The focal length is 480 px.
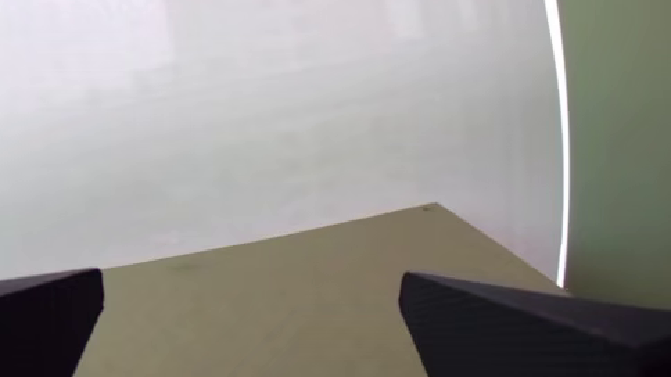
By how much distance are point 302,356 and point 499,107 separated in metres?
0.475

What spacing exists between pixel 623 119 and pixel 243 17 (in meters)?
0.544

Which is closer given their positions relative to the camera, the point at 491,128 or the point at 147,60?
the point at 147,60

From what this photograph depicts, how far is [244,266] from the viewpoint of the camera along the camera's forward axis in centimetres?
49.8

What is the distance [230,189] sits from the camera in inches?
22.70

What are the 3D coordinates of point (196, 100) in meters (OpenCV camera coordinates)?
(-0.165, -0.105, 0.544)

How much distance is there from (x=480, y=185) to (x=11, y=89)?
647mm

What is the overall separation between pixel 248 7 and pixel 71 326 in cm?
51.7

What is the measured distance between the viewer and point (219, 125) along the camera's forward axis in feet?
1.829

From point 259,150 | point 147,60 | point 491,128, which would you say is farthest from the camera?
point 491,128

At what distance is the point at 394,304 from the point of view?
387 millimetres

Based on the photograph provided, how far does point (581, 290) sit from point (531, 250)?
0.426 feet

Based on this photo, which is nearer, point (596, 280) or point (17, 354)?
point (17, 354)

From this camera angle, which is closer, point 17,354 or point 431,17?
point 17,354

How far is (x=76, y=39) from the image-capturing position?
1.609ft

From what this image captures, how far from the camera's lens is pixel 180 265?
20.38 inches

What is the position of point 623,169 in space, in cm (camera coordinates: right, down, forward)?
(43.0, -2.1, 61.4)

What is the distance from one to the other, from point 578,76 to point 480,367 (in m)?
0.716

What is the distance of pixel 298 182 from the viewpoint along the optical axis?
597mm

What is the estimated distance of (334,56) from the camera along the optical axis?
0.577m

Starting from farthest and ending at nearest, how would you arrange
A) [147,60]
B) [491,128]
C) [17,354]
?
[491,128] > [147,60] > [17,354]

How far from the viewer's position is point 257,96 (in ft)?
1.846

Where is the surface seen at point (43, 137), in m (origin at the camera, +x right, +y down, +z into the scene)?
(-0.355, -0.060, 0.504)
